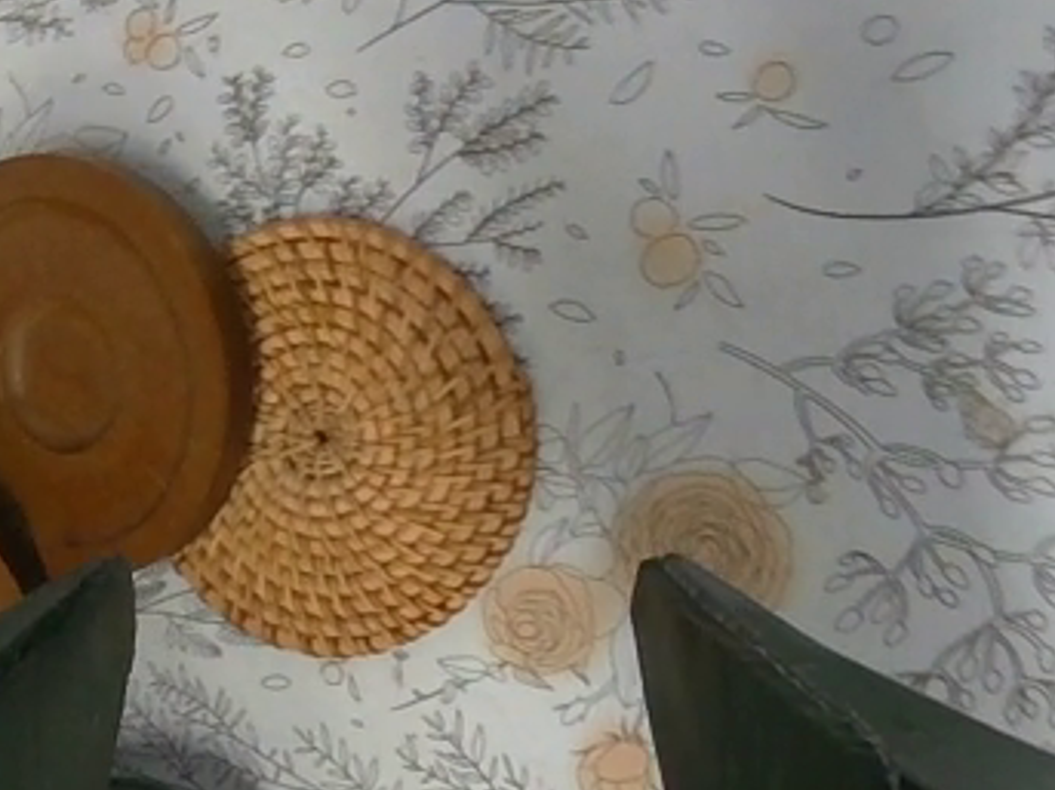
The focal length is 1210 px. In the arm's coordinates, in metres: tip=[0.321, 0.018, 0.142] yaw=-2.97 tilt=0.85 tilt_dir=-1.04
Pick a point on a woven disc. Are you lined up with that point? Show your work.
Woven disc: at (373, 508)
Where the gripper would land, going straight down: (609, 458)
Gap right in the picture ≈ -0.055 m
Gap up in the picture ≈ -0.014 m
Picture right, in the arm's axes = (cos(yaw), sin(yaw)) = (cos(-2.97), sin(-2.97)) = (-0.985, -0.171)
Picture up, in the arm's axes = (-sin(yaw), cos(yaw)) = (0.171, -0.985)
Move = gap right × picture right + gap up × picture up = -0.055 × (-0.985, -0.171) + (-0.014) × (0.171, -0.985) = (0.052, 0.023) m
Target = tip + move = (0.321, 0.018) + (0.052, 0.023) = (0.373, 0.041) m
Length of the move = √(0.052² + 0.023²) = 0.057 m
Lined up (within 0.02 m)? 0.057 ≥ 0.02, so no
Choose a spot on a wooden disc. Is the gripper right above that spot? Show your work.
Wooden disc: at (75, 339)
Where the gripper would land, going straight down: (609, 458)
Gap right in the picture ≈ -0.133 m
Gap up in the picture ≈ 0.026 m
Picture right, in the arm's axes = (cos(yaw), sin(yaw)) = (cos(-2.97), sin(-2.97)) = (-0.985, -0.171)
Picture up, in the arm's axes = (-sin(yaw), cos(yaw)) = (0.171, -0.985)
Move = gap right × picture right + gap up × picture up = -0.133 × (-0.985, -0.171) + 0.026 × (0.171, -0.985) = (0.135, -0.003) m
Target = tip + move = (0.321, 0.018) + (0.135, -0.003) = (0.456, 0.015) m
Length of the move = √(0.135² + (-0.003)²) = 0.135 m
Lined up (within 0.02 m)? 0.135 ≥ 0.02, so no
